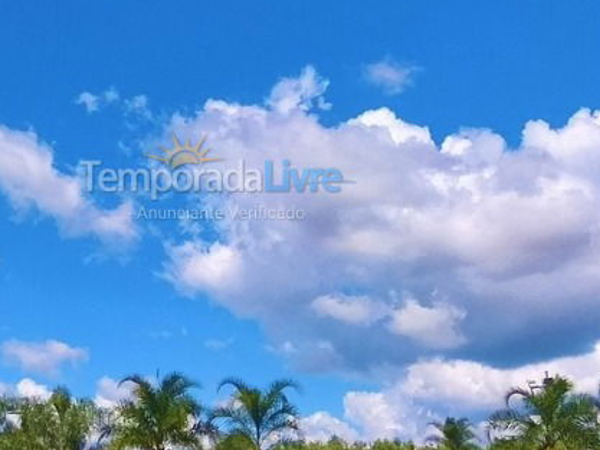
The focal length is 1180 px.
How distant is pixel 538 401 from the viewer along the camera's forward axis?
45.9 metres

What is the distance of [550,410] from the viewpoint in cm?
4585

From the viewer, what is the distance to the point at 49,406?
52.5 m

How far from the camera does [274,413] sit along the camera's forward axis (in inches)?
1974

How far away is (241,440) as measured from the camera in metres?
50.0

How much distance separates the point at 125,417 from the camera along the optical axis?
4890 cm

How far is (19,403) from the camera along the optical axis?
52699 mm

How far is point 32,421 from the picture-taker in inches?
2041

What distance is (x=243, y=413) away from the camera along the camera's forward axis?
164 feet
